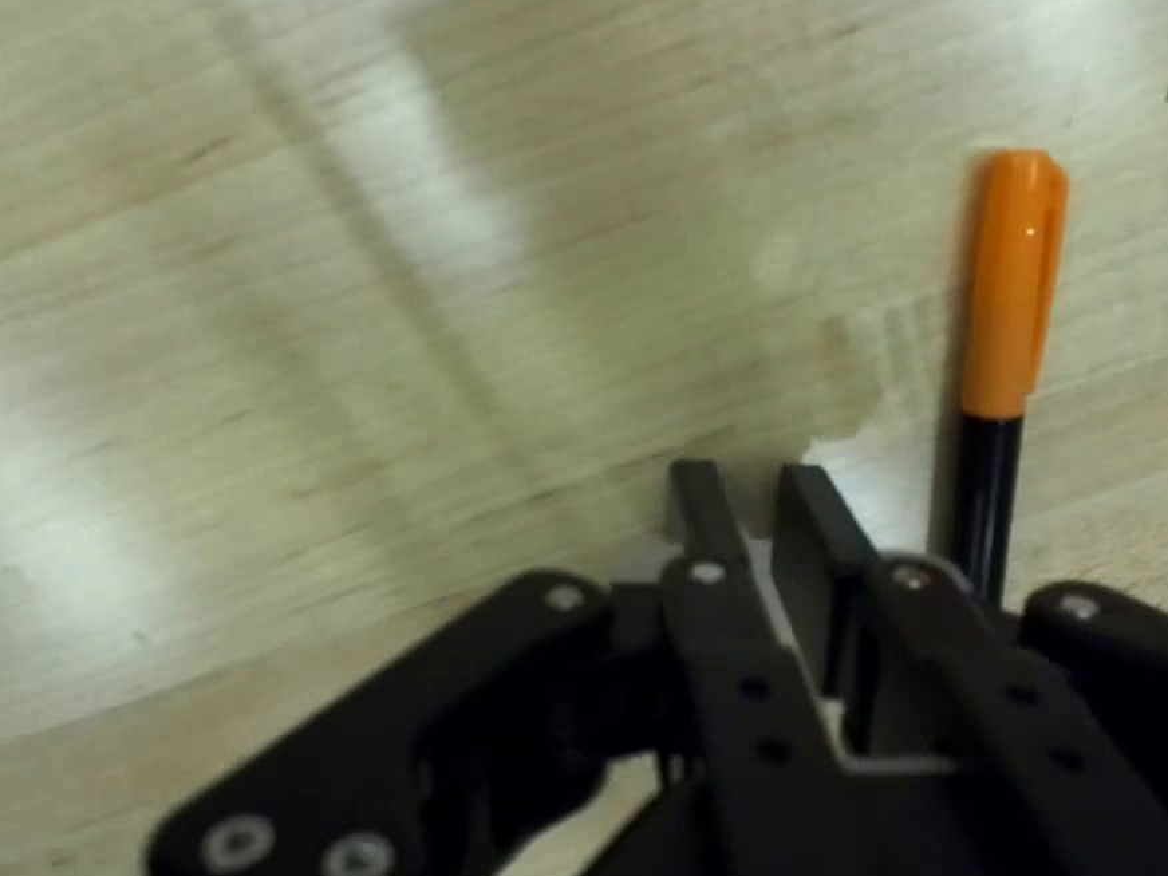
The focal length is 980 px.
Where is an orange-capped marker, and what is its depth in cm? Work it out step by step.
Location: (1026, 178)
Opposite edges: (965, 370), (1035, 381)
Span in the image = √((1035 − 965)² + (381 − 370)²) = 71 px
Real span ≈ 1.1 cm
Distance = focal length × real span ÷ span in the image = 980 × 1.1 ÷ 71 = 15.2 cm
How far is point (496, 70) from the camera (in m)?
0.15
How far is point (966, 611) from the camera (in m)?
0.12
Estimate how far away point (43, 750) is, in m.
0.19
